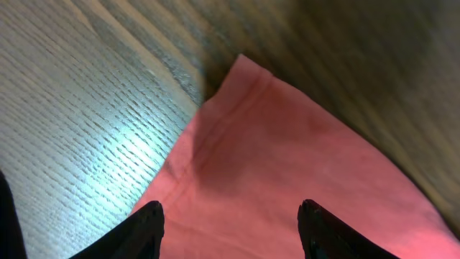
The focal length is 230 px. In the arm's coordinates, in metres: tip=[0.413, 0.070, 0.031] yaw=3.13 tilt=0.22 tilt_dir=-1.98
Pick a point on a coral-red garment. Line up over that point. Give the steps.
Coral-red garment: at (266, 154)
Spot straight below the gripper: (223, 169)
Gap right in the image ~ 0.025 m
Gap up in the image ~ 0.009 m
Image right, in the arm's axes = (cos(yaw), sin(yaw)) = (cos(3.13), sin(3.13)) = (-1.000, 0.012)
Image up, in the arm's axes = (-sin(yaw), cos(yaw)) = (-0.012, -1.000)
Move = gap right * image right + gap up * image up = 0.025 * (-1.000, 0.012) + 0.009 * (-0.012, -1.000) = (-0.025, -0.009) m
New position = tip + move = (0.413, 0.070) + (-0.025, -0.009) = (0.388, 0.061) m
Distance to move = sqrt((-0.025)**2 + (-0.009)**2) = 0.027 m
Already lined up (within 0.02 m)? 0.027 >= 0.02, so no
